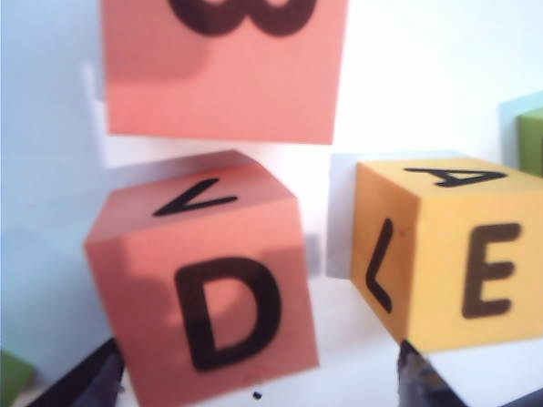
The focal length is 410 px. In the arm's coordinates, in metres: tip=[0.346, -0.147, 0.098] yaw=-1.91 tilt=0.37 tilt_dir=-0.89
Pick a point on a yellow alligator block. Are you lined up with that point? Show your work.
Yellow alligator block: pixel (460, 240)
Spot straight below the gripper: (253, 324)
Gap right in the picture ≈ 0.058 m
Gap up in the picture ≈ 0.020 m
Picture right, in the arm's axes = (cos(yaw), sin(yaw)) = (cos(-1.91), sin(-1.91)) = (-0.333, -0.943)
Picture up, in the arm's axes = (-sin(yaw), cos(yaw)) = (0.943, -0.333)
Move = gap right × picture right + gap up × picture up = 0.058 × (-0.333, -0.943) + 0.020 × (0.943, -0.333) = (0.000, -0.061) m
Goal = tip + move = (0.346, -0.147) + (0.000, -0.061) = (0.346, -0.208) m
Length of the move = √(0.000² + (-0.061)²) = 0.061 m
Lined up (within 0.02 m)? 0.061 ≥ 0.02, so no
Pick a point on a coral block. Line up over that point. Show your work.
Coral block: pixel (197, 260)
Spot straight below the gripper: (253, 324)
Gap right in the picture ≈ -0.014 m
Gap up in the picture ≈ 0.018 m
Picture right, in the arm's axes = (cos(yaw), sin(yaw)) = (cos(-1.91), sin(-1.91)) = (-0.333, -0.943)
Picture up, in the arm's axes = (-sin(yaw), cos(yaw)) = (0.943, -0.333)
Move = gap right × picture right + gap up × picture up = -0.014 × (-0.333, -0.943) + 0.018 × (0.943, -0.333) = (0.022, 0.007) m
Goal = tip + move = (0.346, -0.147) + (0.022, 0.007) = (0.368, -0.140) m
Length of the move = √(0.022² + 0.007²) = 0.023 m
Lined up before moving (within 0.02 m)? 0.023 ≥ 0.02, so no
